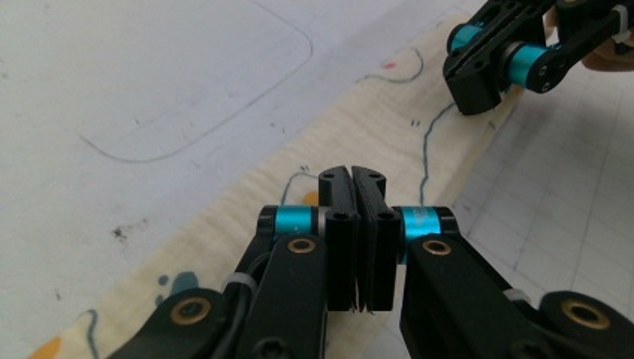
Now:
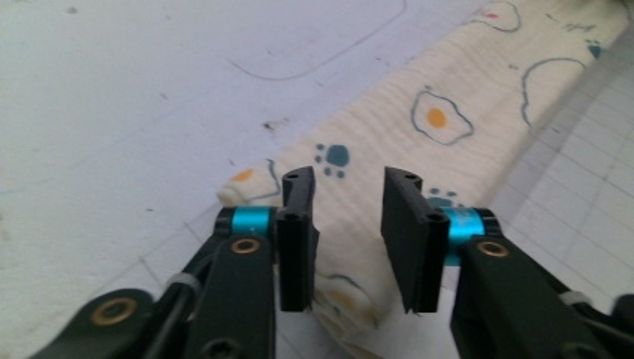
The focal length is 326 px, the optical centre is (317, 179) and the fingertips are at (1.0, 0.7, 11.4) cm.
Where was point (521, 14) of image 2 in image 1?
[424, 56]
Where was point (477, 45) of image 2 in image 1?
[369, 107]
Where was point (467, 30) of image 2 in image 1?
[358, 90]
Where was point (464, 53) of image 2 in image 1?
[353, 120]
